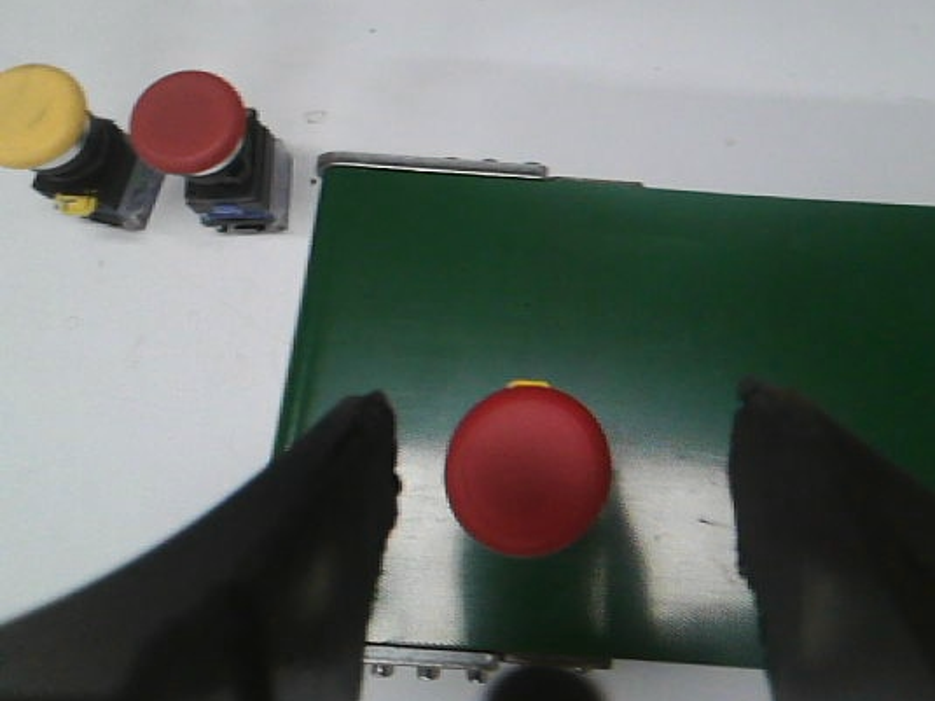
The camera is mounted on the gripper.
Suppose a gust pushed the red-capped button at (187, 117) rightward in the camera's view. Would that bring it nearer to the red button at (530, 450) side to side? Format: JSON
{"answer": "yes"}
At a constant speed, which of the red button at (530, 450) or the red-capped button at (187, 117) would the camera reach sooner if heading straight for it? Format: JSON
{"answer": "the red button"}
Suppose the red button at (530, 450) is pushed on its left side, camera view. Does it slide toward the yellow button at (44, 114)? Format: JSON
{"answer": "no"}
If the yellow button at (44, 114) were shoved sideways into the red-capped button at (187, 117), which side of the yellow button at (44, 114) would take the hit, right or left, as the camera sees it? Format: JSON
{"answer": "right"}
